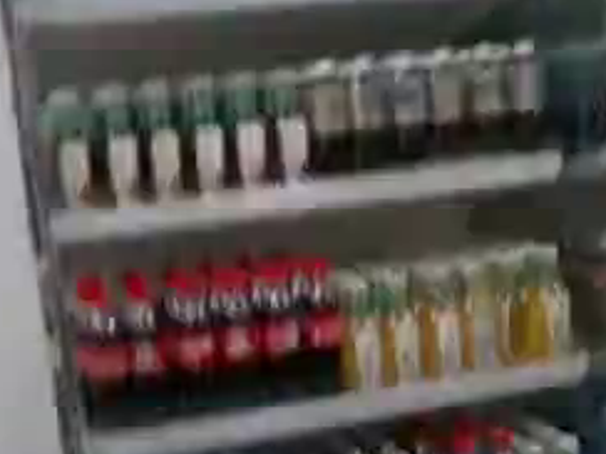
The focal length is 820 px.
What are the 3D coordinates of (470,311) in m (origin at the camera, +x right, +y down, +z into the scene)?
(0.286, 0.150, 1.463)

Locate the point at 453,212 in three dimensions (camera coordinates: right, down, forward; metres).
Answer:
(0.319, -0.027, 1.854)

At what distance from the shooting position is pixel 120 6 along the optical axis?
1.314 metres

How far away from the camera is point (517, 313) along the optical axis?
4.909 ft

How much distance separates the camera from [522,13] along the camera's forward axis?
5.267 feet

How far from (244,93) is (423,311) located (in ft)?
1.579

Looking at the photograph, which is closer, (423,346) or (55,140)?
(55,140)

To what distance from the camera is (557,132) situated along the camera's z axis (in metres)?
1.546

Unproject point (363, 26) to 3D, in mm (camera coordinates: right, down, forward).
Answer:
(110, -382, 1658)

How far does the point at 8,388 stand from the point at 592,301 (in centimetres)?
119.9

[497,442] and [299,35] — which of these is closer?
[497,442]

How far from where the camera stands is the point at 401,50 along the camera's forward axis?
1.822 metres

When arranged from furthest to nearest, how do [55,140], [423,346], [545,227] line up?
[545,227] > [423,346] > [55,140]

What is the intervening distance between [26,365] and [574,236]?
3.763ft

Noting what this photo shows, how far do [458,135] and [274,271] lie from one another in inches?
16.28

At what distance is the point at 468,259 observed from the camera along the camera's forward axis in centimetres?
150.8

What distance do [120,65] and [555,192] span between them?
84.9 cm

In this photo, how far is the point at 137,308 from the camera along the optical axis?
1.309 meters

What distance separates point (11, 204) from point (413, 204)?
0.875m

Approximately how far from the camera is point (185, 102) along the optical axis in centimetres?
136.9

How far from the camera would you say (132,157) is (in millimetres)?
1318

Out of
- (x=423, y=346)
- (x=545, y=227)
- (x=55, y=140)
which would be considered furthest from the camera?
(x=545, y=227)
